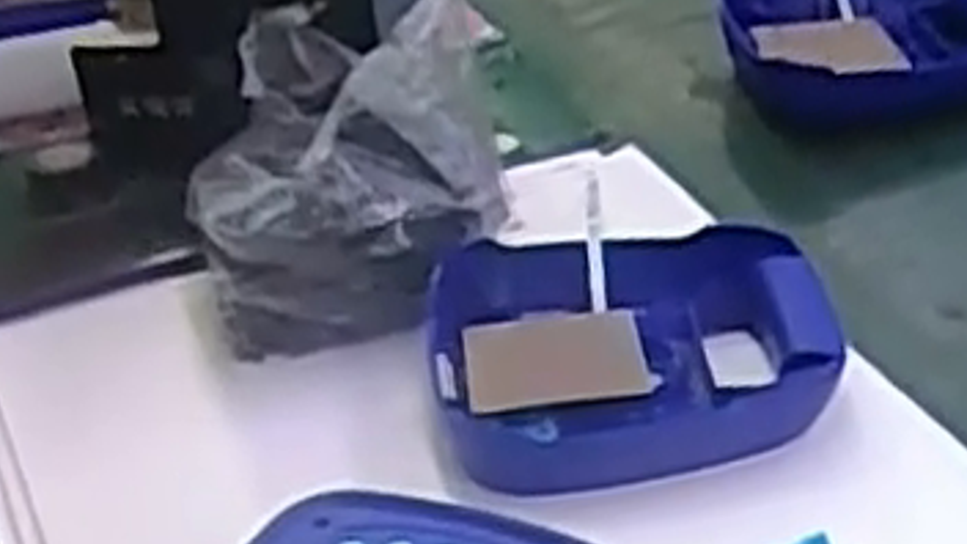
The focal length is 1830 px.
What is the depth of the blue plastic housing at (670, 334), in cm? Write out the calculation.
Endpoints: (429, 372), (846, 346)
Real span ≈ 19.1 cm
Span in pixels = √((846 − 429)² + (372 − 346)²) = 418 px
Distance from the camera = focal length × real span / span in pixels = 1830 × 19.1 / 418 = 83.6 cm
